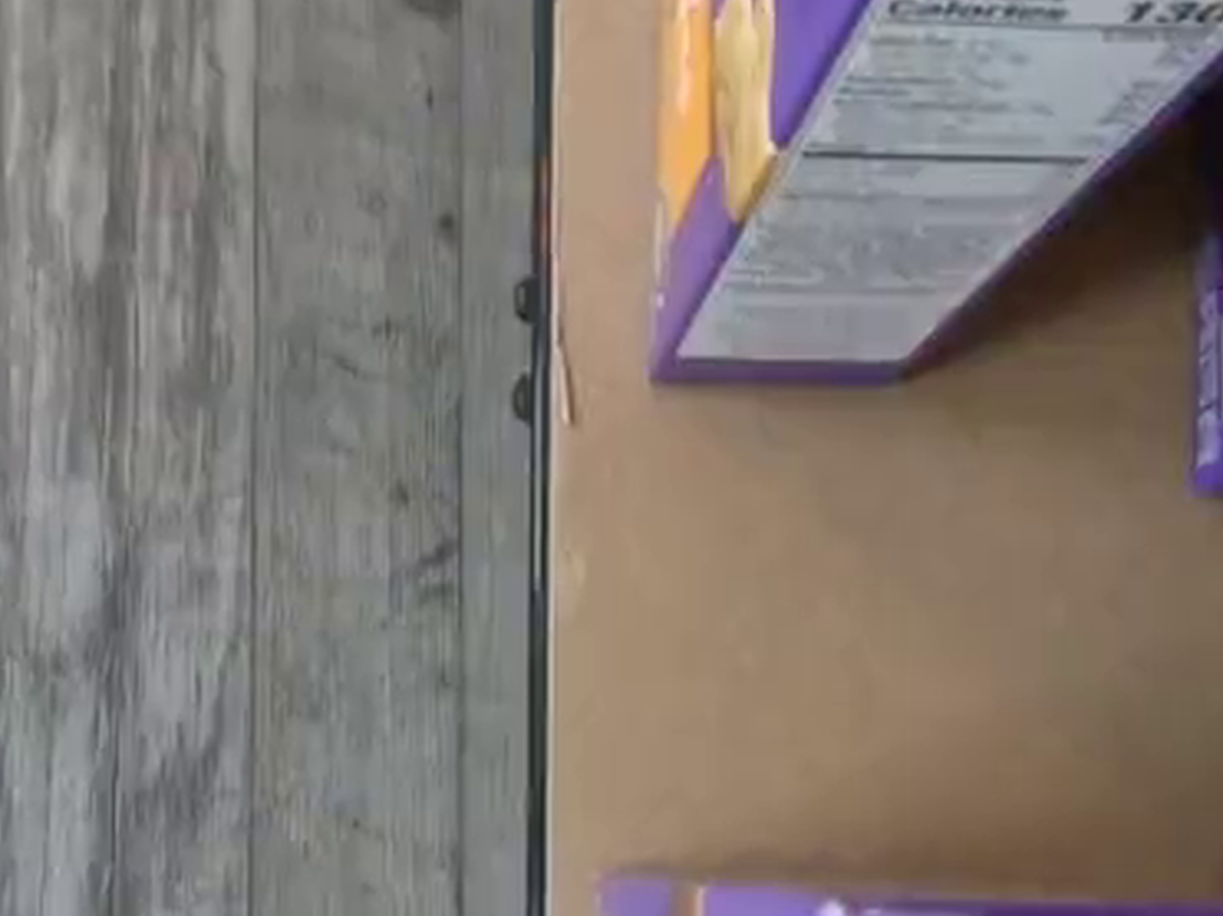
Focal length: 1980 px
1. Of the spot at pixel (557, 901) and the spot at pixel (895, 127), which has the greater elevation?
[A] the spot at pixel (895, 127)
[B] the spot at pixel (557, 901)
[A]
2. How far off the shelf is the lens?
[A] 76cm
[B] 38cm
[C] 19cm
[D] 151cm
[B]
